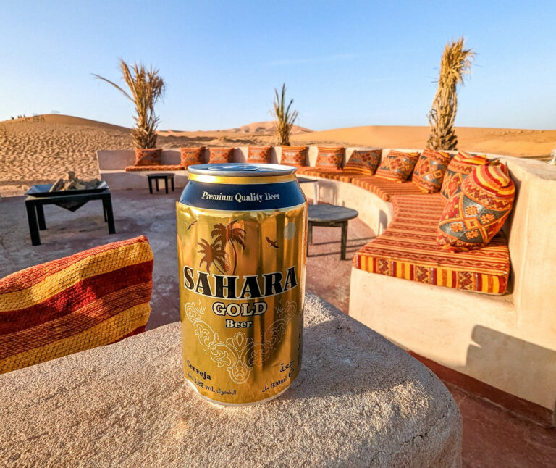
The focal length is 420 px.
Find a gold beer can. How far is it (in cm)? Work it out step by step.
Pixel: (241, 280)
Endpoints: (241, 404), (243, 165)
Size in pixels = √((243 - 241)² + (404 - 165)²) = 239 px
True size ≈ 11.7 cm
Depth = focal length · true size / size in pixels = 420 · 11.7 / 239 = 20.6 cm
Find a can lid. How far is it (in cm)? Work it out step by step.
Pixel: (241, 169)
Endpoints: (187, 169), (295, 170)
Size in pixels = √((295 - 187)² + (170 - 169)²) = 108 px
True size ≈ 5.3 cm
Depth = focal length · true size / size in pixels = 420 · 5.3 / 108 = 20.6 cm
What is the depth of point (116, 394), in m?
0.217
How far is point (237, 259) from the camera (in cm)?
19.7
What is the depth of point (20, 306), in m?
0.252
